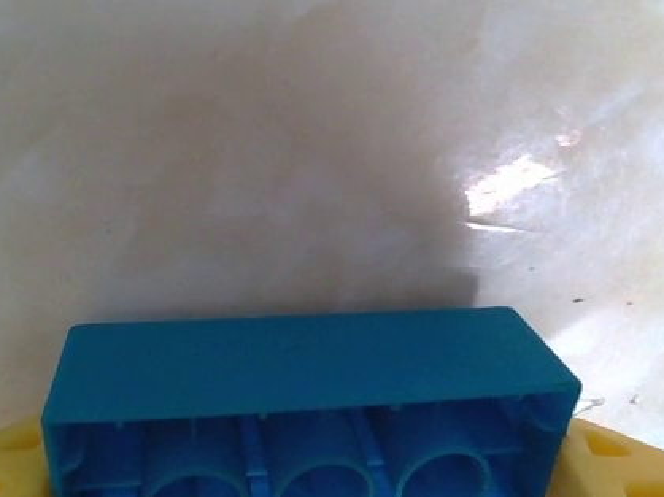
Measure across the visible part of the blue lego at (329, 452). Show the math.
Real size ≈ 6.4 cm
Edge pixels: (49, 464), (559, 443)
Apparent size = √((559 - 49)² + (464 - 443)²) = 510 px
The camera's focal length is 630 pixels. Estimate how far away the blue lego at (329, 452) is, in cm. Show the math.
Depth = focal length × real size / apparent size = 630 × 6.4 / 510 = 7.9 cm
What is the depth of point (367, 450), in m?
0.083
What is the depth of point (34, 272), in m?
0.084
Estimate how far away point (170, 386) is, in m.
0.075
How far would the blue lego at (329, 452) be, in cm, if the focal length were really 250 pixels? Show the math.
Depth = focal length × real size / apparent size = 250 × 6.4 / 510 = 3.1 cm
